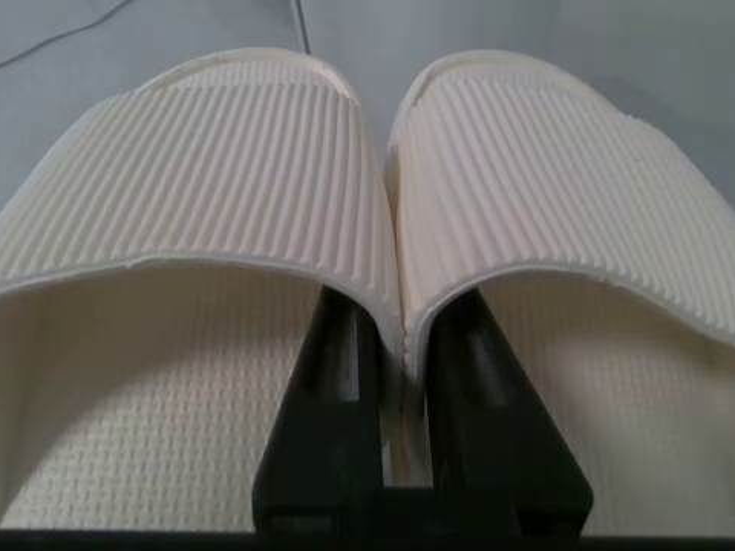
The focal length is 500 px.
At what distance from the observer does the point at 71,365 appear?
12.3cm

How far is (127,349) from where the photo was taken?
0.407 feet

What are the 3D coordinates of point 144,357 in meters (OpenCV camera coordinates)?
(-0.056, 0.021, 0.125)

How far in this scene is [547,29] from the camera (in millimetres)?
293

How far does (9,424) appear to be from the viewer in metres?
0.120

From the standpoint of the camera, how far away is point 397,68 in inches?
16.86

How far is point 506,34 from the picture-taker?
315 millimetres

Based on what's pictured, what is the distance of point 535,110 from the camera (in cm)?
13.5

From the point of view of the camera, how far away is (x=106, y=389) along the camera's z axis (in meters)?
0.120

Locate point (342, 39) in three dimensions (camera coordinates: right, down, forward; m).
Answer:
(-0.024, -0.221, 0.467)
